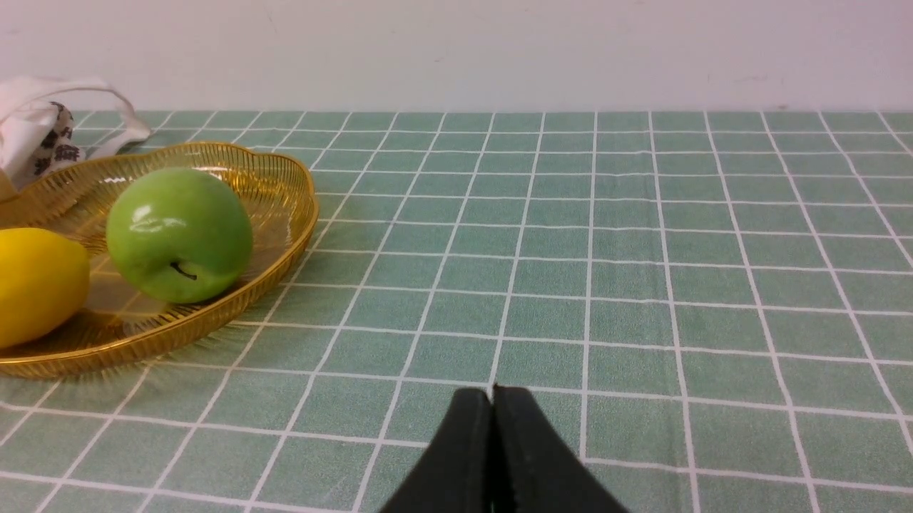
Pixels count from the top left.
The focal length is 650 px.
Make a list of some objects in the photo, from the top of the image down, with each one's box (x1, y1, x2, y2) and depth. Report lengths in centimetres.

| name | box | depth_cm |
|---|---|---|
| white patterned cloth | [0, 76, 151, 202] | 50.5 |
| round golden tray | [0, 142, 319, 378] | 39.0 |
| green apple | [106, 167, 253, 304] | 36.1 |
| yellow lemon | [0, 228, 90, 349] | 35.7 |

